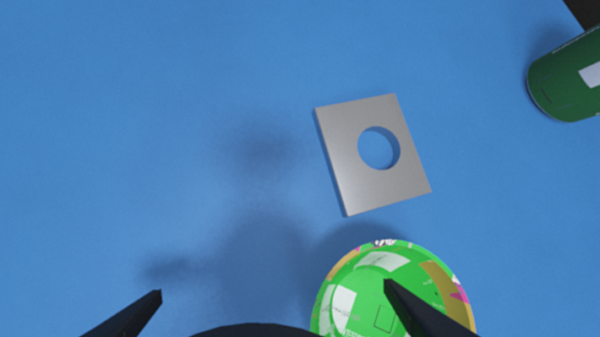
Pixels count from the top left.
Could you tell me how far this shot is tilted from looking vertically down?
approximately 15 degrees
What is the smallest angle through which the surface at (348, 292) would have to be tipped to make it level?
approximately 0 degrees
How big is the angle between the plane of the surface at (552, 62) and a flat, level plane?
approximately 89 degrees
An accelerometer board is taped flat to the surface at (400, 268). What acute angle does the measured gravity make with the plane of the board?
approximately 32 degrees
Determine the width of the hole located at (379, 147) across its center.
approximately 3.3 centimetres
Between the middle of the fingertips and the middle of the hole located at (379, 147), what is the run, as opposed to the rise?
approximately 11.0 centimetres
